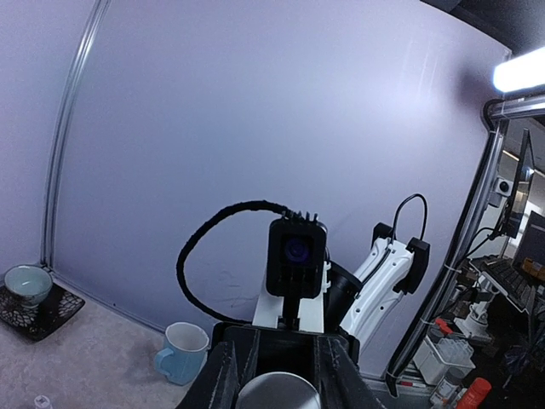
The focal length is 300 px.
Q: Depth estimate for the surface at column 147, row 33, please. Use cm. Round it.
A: 59 cm
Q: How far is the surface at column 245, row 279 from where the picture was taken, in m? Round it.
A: 0.67 m
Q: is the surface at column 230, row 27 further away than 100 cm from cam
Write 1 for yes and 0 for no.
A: 0
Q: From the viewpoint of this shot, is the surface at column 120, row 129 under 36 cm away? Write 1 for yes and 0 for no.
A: 0
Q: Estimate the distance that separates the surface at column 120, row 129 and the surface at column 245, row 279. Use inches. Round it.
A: 18 in
